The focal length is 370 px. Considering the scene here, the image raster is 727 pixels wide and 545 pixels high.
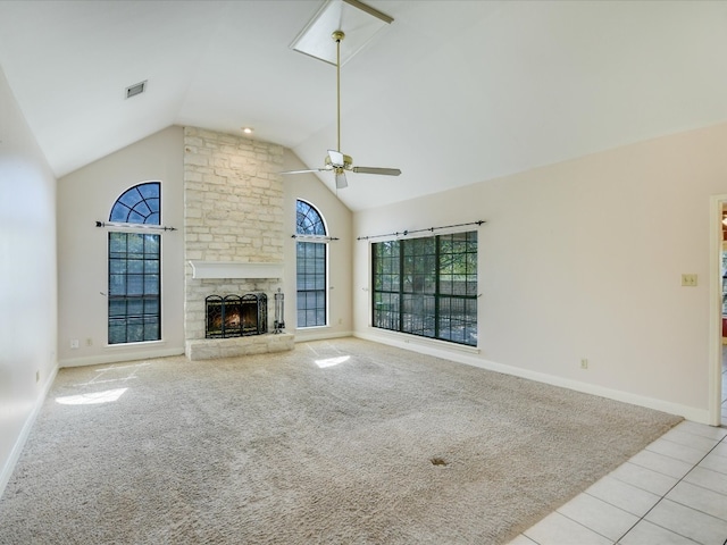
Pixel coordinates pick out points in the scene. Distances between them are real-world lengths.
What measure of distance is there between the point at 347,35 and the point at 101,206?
4.47 metres

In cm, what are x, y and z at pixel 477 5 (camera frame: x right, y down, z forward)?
(97, -227, 317)

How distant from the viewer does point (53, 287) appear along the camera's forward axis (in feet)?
16.2

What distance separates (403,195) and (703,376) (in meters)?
4.69

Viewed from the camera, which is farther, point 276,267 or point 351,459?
point 276,267

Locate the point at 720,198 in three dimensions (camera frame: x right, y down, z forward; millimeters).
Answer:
(3228, -672, 3369)

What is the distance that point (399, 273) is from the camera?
23.2 ft

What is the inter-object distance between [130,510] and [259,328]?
4.61m

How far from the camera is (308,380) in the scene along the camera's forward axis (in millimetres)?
4781

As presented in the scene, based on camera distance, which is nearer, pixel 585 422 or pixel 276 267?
pixel 585 422

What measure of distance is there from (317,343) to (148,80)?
4.97 m

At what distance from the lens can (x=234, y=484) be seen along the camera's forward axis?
2439mm

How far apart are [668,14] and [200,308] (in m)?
6.58

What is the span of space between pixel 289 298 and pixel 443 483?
5.27 metres

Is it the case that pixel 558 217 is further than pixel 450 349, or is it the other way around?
pixel 450 349

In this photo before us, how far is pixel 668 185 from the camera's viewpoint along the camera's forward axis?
368 cm

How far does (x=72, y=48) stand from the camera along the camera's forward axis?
105 inches

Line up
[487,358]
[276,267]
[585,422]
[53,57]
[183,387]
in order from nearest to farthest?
1. [53,57]
2. [585,422]
3. [183,387]
4. [487,358]
5. [276,267]

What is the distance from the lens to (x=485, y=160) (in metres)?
5.08

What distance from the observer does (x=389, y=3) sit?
3170mm

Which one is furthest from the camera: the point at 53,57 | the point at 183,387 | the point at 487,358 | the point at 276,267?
the point at 276,267

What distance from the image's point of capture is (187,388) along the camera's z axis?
4.48 meters

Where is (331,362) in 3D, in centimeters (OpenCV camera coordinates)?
(-50, 139, 574)
